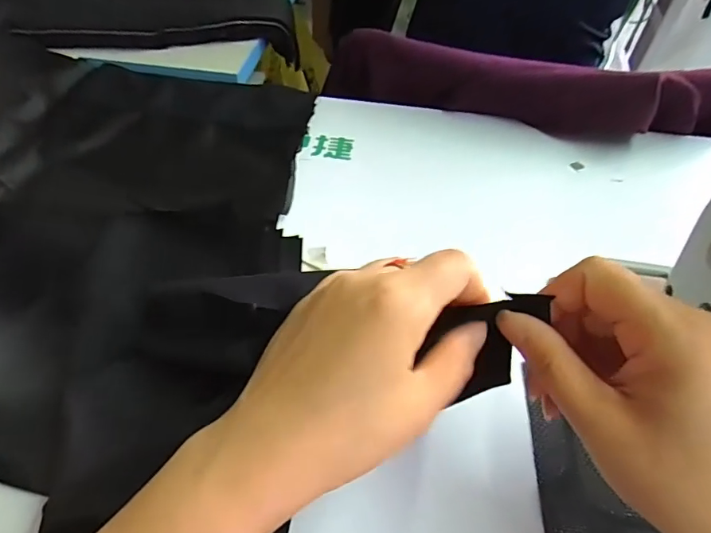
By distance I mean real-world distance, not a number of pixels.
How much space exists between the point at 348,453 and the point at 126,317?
0.230 meters

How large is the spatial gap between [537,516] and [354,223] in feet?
0.827

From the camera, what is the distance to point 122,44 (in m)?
0.606

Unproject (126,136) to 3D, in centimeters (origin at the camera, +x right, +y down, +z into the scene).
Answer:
(-23.7, -13.4, 49.3)

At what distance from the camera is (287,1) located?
2.393 feet

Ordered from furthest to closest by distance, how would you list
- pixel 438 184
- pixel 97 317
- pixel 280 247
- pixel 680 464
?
pixel 438 184 > pixel 280 247 > pixel 97 317 > pixel 680 464

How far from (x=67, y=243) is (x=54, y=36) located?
366 mm

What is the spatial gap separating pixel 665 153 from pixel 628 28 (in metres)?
1.502

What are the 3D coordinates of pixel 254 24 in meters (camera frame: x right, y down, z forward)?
(-0.133, -0.316, 0.630)

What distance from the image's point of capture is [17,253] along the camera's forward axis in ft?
1.237

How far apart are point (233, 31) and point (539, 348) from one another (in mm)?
582

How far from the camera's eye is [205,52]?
0.604 meters

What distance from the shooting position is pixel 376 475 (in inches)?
11.55

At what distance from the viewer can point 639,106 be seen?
0.513m

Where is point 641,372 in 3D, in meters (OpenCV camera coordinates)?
(0.103, 0.038, 0.180)

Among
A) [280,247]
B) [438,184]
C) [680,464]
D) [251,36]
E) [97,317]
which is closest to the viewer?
[680,464]

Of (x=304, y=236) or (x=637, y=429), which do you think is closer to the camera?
(x=637, y=429)

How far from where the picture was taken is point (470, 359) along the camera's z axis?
0.684ft

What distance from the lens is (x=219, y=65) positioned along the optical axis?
0.597 meters

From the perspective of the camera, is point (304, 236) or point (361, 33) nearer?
point (304, 236)

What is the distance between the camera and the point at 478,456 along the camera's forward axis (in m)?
0.303

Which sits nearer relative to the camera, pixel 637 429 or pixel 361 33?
pixel 637 429

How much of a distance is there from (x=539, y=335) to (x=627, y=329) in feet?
0.105
